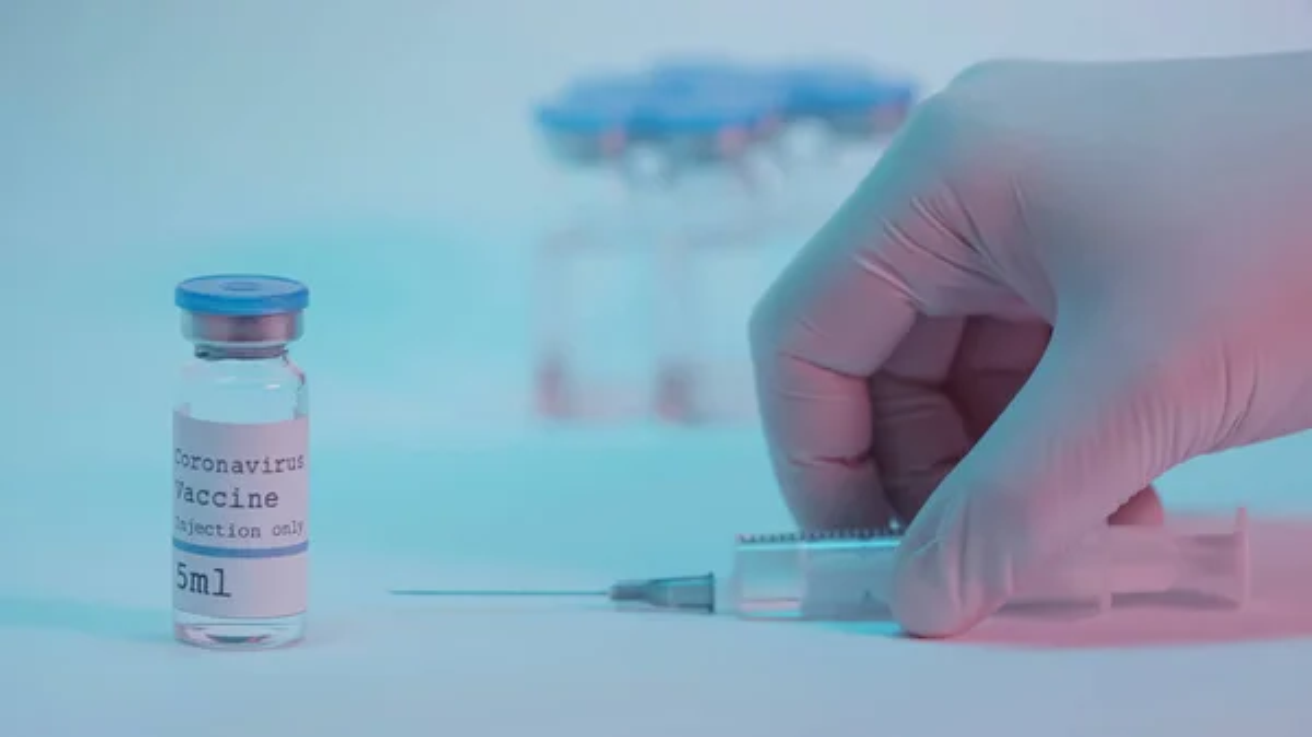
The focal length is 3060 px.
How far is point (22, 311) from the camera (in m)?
0.53
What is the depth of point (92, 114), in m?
0.54
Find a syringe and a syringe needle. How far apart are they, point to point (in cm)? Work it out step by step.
Syringe: pixel (873, 556), depth ≈ 38.8 cm
Syringe needle: pixel (493, 593), depth ≈ 39.9 cm
Difference across the image ≈ 4.9 cm
Depth difference = 39.9 − 38.8 = 1.1 cm
Straight-line distance = √(difference across the image² + depth difference²) = √(4.9² + 1.1²) = 5.0 cm
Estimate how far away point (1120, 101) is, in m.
0.39
